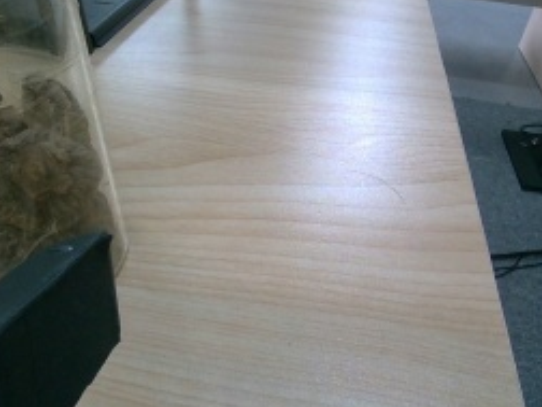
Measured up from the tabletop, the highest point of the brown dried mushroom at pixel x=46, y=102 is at 0.071 metres.
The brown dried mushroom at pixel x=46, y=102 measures 0.010 metres across.
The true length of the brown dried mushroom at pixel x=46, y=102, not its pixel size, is 0.018 metres.
